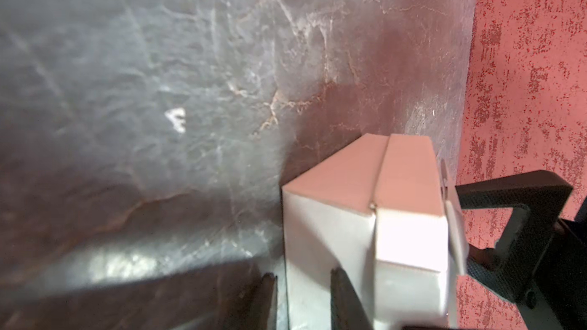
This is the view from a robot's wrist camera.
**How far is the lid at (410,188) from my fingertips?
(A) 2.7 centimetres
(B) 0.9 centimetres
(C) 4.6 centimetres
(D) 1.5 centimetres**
(C) 4.6 centimetres

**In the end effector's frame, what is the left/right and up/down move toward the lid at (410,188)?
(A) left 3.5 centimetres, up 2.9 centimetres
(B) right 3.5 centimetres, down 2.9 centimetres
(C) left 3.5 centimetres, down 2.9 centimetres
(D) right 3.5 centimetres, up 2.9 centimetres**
(D) right 3.5 centimetres, up 2.9 centimetres

